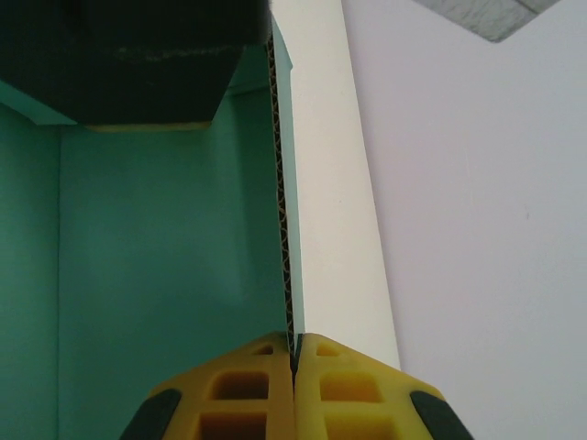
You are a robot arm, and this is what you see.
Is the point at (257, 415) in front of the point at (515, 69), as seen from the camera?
yes
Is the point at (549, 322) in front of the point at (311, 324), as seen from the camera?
no
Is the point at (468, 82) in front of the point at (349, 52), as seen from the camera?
yes
